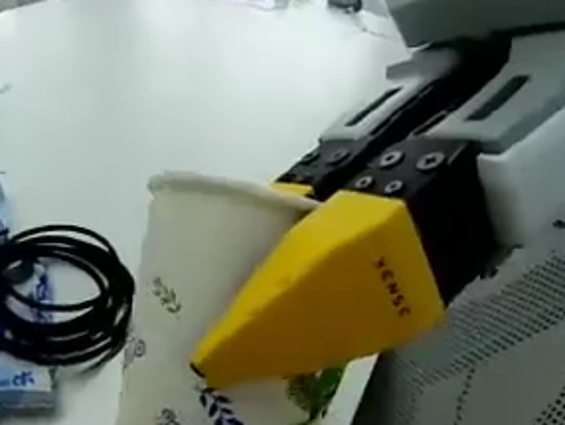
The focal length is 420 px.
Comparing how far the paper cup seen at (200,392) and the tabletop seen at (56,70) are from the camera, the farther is the tabletop.
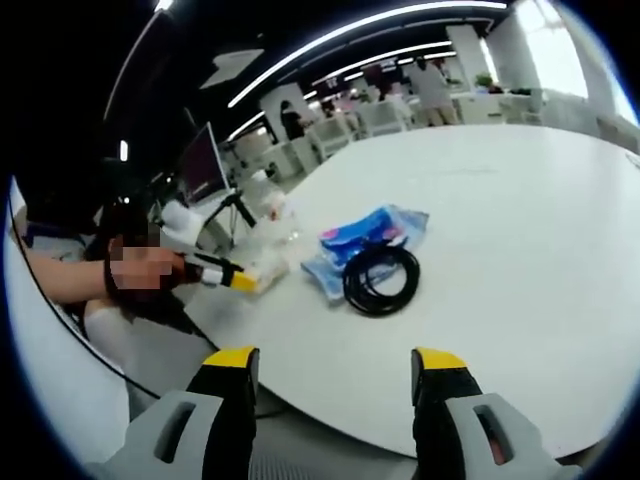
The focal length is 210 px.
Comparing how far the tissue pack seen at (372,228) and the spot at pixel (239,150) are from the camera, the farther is the spot at pixel (239,150).
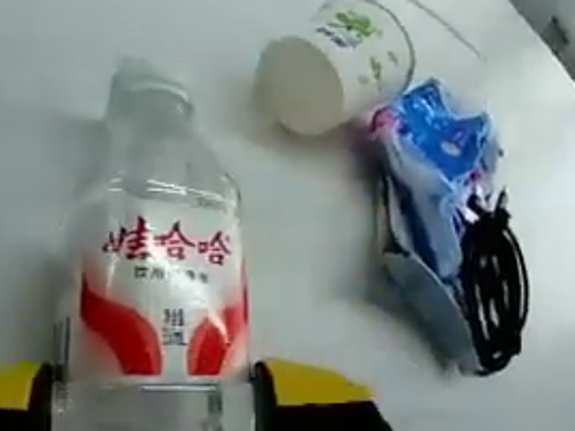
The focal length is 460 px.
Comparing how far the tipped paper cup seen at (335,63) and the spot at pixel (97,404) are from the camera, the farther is the tipped paper cup seen at (335,63).
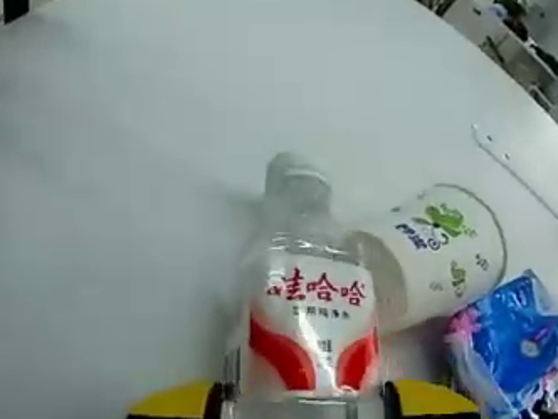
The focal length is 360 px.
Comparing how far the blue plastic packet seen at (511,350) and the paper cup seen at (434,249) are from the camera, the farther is the blue plastic packet.
